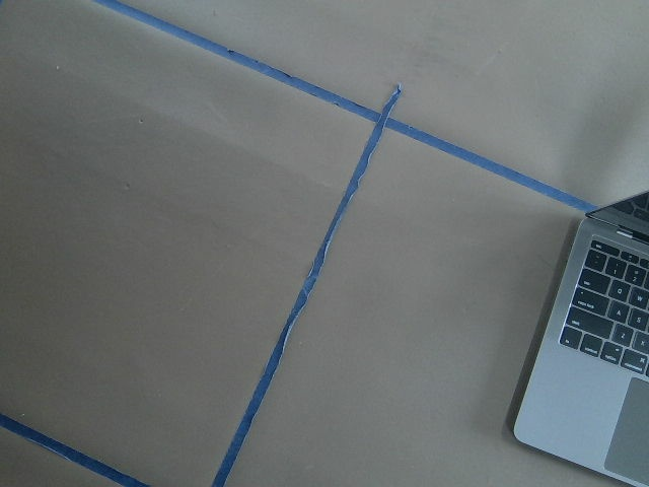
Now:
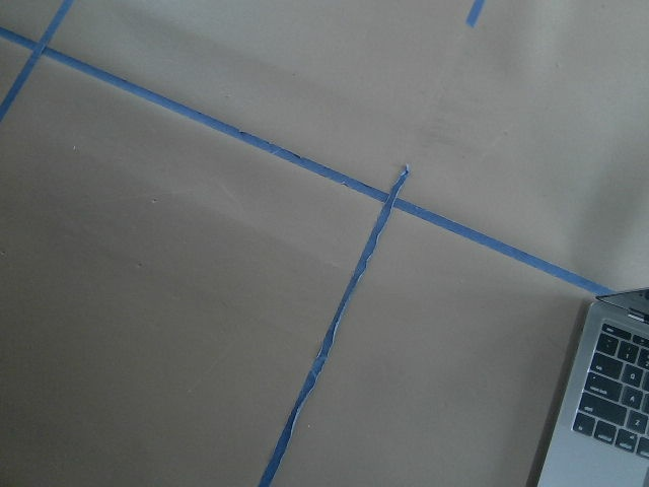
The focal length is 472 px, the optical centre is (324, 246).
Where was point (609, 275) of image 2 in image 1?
[600, 194]
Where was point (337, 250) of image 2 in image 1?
[328, 170]
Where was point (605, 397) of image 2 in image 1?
[592, 311]
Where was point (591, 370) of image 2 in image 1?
[579, 286]
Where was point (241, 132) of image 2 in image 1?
[230, 50]
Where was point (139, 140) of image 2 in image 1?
[124, 59]
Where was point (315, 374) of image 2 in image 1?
[307, 293]
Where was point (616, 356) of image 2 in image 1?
[604, 272]
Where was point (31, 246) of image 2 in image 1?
[17, 167]
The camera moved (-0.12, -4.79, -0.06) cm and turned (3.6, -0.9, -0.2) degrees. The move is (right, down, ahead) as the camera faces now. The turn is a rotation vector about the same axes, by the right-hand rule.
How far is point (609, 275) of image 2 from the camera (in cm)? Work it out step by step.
Match in image 1: (600, 194)
Lens distortion: small
Without the rotation = (600, 194) rotated by (-3.6, 0.9, 0.2) degrees = (609, 224)
Shift in y = 224 − 275 = -51 px
Pixels from centre = 224 − 246 = -22 px
Depth = (focal length × move down − pixels from centre × move ahead) / shift = (472 × (-4.79) − (-22) × (-0.06)) / (-51) = (-2260.88 − 1.32) / (-51) = -2262.2 / (-51) = 44.4 cm
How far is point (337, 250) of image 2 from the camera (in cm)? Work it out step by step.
Match in image 1: (328, 170)
Lens distortion: small
Without the rotation = (328, 170) rotated by (-3.6, 0.9, 0.2) degrees = (336, 200)
Shift in y = 200 − 250 = -50 px
Pixels from centre = 200 − 246 = -46 px
Depth = (focal length × move down − pixels from centre × move ahead) / shift = (472 × (-4.79) − (-46) × (-0.06)) / (-50) = (-2260.88 − 2.76) / (-50) = -2263.64 / (-50) = 45.3 cm
